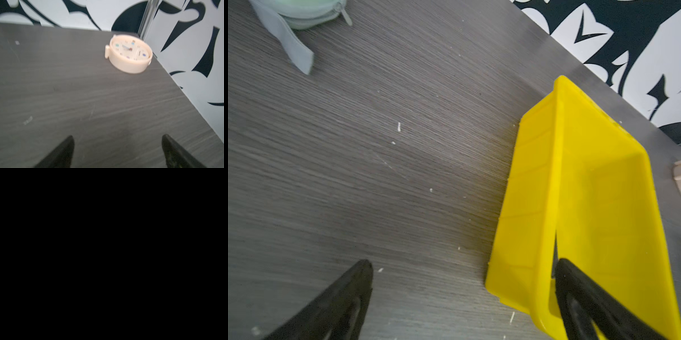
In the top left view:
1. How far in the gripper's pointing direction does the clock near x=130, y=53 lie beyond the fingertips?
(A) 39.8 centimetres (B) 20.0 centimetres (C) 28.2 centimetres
(B)
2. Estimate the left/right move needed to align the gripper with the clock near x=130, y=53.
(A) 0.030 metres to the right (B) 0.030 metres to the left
(A)
